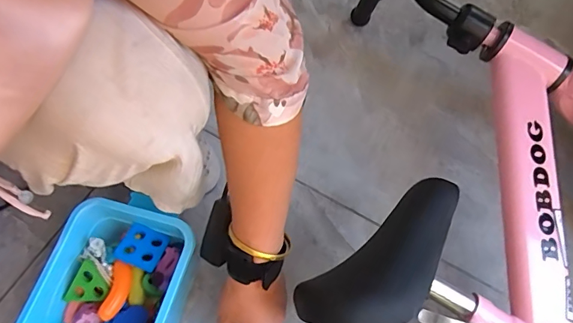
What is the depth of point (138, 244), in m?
0.483
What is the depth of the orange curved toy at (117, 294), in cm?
47.9
